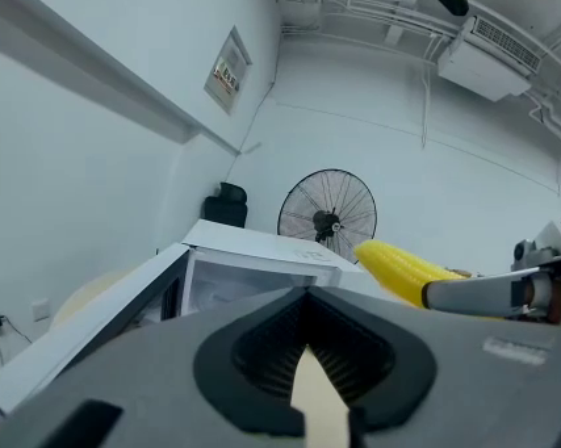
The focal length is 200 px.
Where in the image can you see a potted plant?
not in frame

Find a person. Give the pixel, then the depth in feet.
person not found

Do you have the fan in sight?
yes

What's the straight distance from the point at (267, 167) over to the point at (241, 285), in feet? Roughly is fine.
roughly 5 ft

